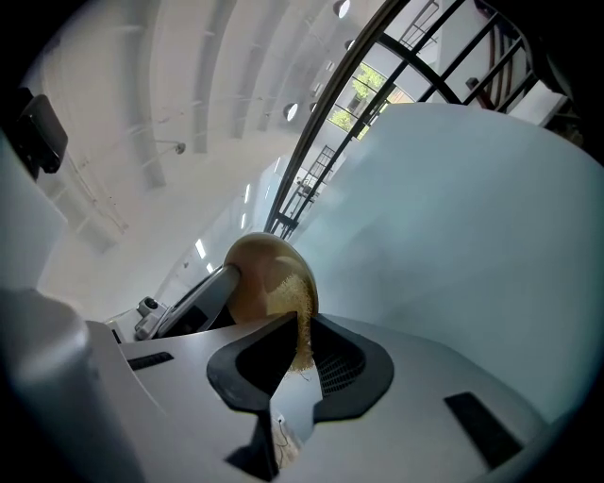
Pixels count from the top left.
**Depth of the spot at (310, 130) from the viewer? I need it in centimetres.**
60.5 centimetres

**Which is nearer to the camera, would you say: the spot at (305, 156) or the spot at (431, 195)?**
The spot at (431, 195)

**What distance is there between the spot at (310, 130) and the spot at (431, 195)? I need it in centimetres.**
71.8 centimetres

